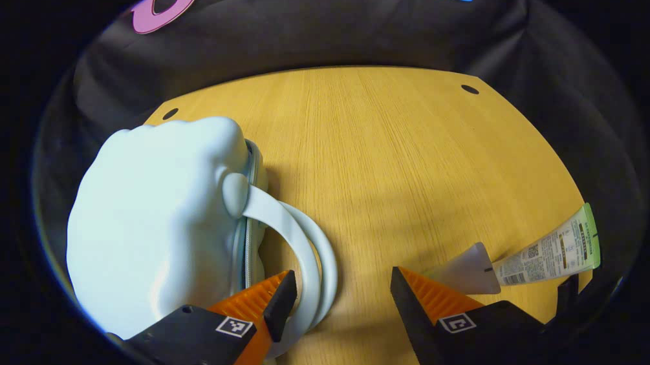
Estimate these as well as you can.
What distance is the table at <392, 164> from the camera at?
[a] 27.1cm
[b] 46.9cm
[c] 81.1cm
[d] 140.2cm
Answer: a
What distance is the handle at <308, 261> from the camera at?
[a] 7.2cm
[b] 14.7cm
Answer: b
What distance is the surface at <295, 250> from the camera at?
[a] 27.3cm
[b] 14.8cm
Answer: b
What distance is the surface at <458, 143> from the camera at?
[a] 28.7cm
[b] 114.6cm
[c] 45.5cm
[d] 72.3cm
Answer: a
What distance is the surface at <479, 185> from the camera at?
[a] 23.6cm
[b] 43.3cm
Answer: a
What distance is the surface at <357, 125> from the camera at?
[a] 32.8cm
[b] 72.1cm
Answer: a
